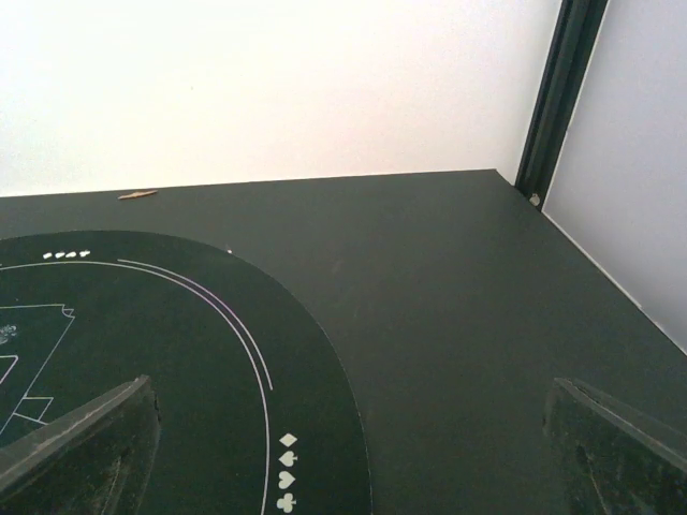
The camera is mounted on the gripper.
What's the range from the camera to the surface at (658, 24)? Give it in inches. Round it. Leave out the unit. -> 14
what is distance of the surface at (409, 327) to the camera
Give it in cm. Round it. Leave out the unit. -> 30
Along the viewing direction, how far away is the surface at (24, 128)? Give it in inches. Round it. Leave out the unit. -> 17
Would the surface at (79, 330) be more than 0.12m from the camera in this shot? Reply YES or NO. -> YES
